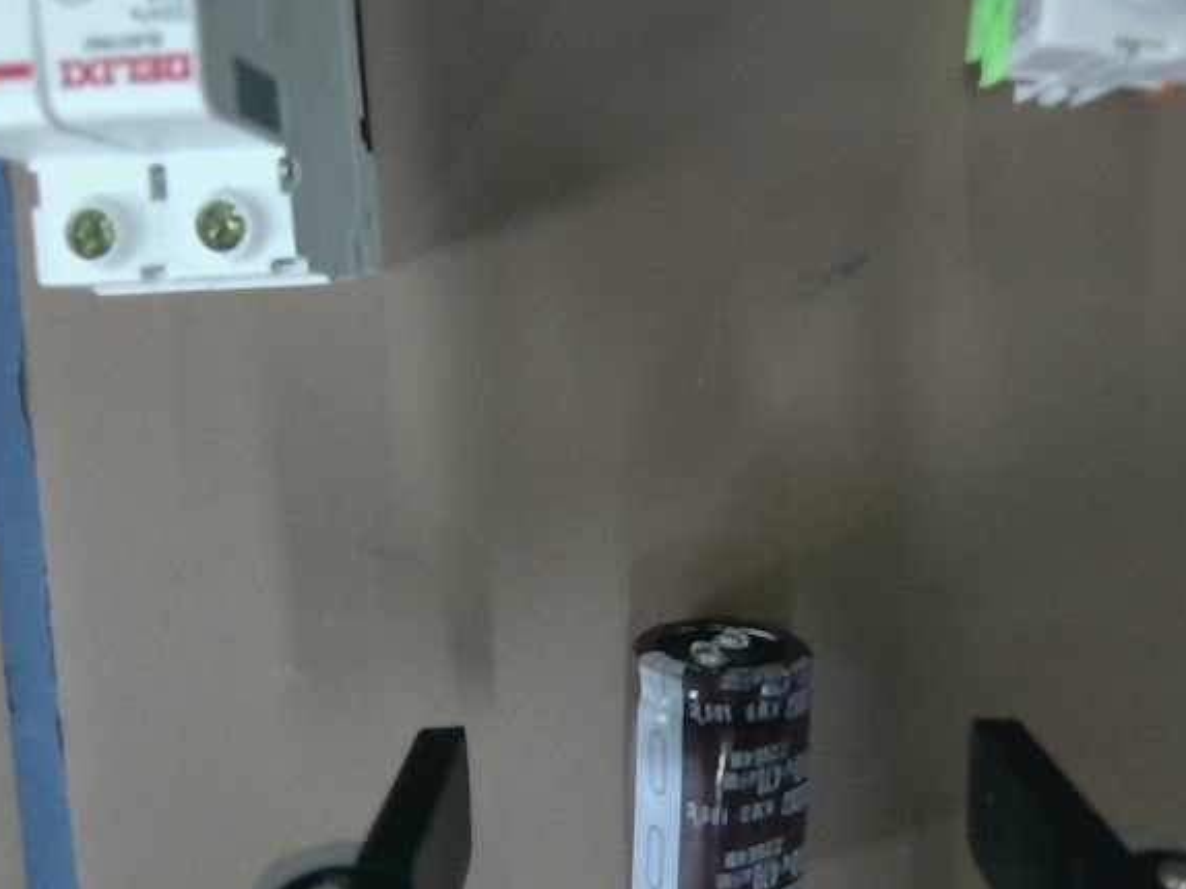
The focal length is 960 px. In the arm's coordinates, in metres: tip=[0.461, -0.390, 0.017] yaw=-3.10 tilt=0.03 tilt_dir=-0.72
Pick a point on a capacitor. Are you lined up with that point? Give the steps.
Capacitor: pixel (722, 685)
Spot straight below the gripper: (711, 758)
Offset right in the image ≈ 0.001 m
Offset up in the image ≈ 0.017 m
Image right, in the arm's axes = (cos(yaw), sin(yaw)) = (cos(-3.10), sin(-3.10)) = (-0.999, -0.042)
Image up, in the arm's axes = (-sin(yaw), cos(yaw)) = (0.042, -0.999)
Move = offset right × image right + offset up × image up = 0.001 × (-0.999, -0.042) + 0.017 × (0.042, -0.999) = (0.000, -0.017) m
Target = tip + move = (0.461, -0.390) + (0.000, -0.017) = (0.461, -0.407) m
Length of the move = √(0.000² + (-0.017)²) = 0.017 m
Lined up (within 0.02 m)? 0.017 < 0.02, so yes
